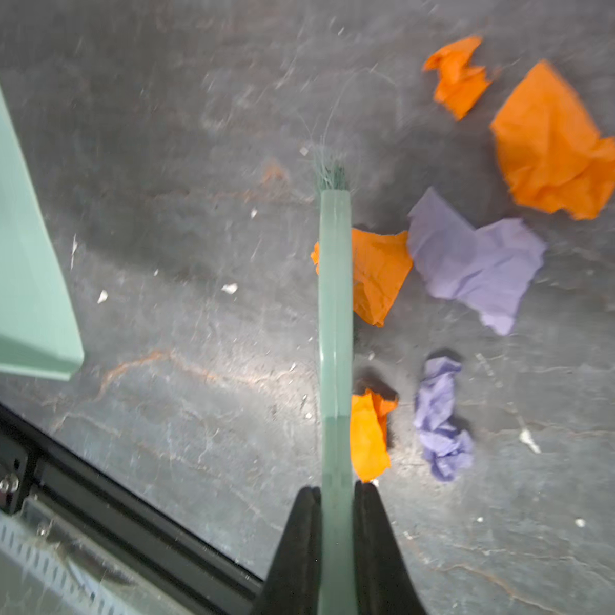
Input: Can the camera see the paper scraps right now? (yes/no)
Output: yes
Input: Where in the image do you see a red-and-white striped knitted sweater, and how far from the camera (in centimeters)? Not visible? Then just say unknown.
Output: unknown
